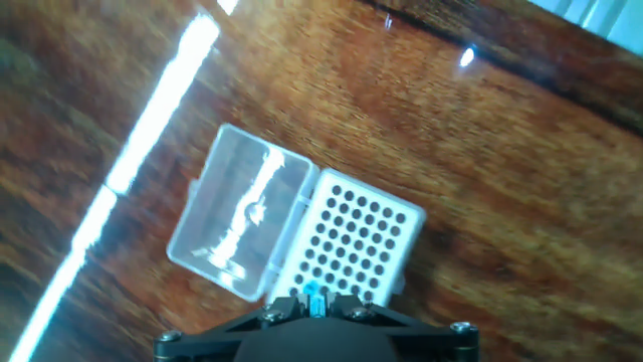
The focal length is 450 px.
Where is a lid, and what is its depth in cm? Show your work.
Location: (251, 194)
Opposite edges: (213, 280), (273, 144)
Apparent size = √((273 − 213)² + (280 − 144)²) = 149 px
Real size ≈ 13.3 cm
Distance = focal length × real size ÷ apparent size = 450 × 13.3 ÷ 149 = 40.2 cm
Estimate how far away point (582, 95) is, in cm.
38.1
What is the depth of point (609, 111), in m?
0.38
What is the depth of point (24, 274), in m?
0.43
